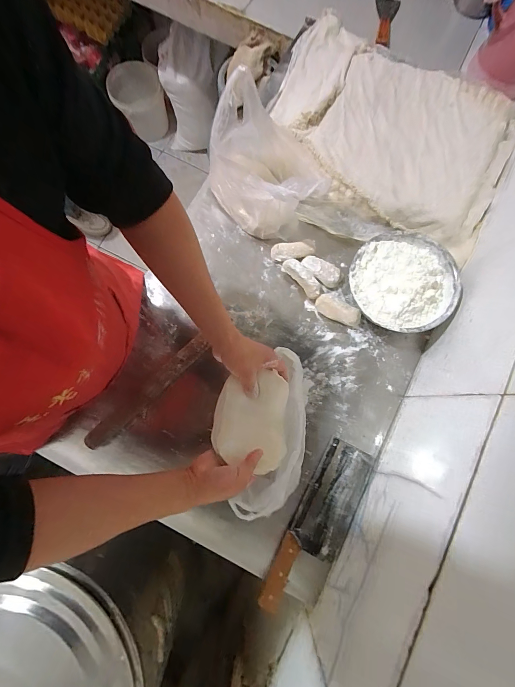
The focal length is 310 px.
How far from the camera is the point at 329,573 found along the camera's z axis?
0.561 meters

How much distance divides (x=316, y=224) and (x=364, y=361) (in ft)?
1.065

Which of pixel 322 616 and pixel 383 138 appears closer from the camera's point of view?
pixel 322 616

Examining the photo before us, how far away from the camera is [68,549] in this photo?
0.357 m

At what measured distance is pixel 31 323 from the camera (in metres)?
0.265

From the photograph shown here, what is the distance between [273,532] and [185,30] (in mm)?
1759

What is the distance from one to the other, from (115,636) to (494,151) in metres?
1.206

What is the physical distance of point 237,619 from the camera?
44.10 inches

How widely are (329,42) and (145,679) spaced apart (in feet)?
4.568

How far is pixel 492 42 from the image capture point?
0.781 m

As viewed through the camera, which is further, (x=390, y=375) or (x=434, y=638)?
(x=390, y=375)

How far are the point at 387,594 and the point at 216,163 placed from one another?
2.525 feet

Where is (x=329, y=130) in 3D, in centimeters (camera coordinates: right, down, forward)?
(16.4, -48.2, 70.4)

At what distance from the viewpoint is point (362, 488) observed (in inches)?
23.38

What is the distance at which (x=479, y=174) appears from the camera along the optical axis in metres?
0.685

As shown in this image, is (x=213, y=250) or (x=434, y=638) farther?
(x=213, y=250)

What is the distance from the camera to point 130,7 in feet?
4.226

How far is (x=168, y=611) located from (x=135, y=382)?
20.81 inches

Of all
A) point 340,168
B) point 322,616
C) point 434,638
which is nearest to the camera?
point 434,638

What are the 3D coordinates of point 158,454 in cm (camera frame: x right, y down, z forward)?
(-18.9, 21.2, 59.4)

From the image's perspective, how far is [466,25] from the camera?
879mm

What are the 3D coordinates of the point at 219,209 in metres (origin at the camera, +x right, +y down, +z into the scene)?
(-0.085, -0.301, 0.698)

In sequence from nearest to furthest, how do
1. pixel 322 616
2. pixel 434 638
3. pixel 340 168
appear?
pixel 434 638 → pixel 322 616 → pixel 340 168
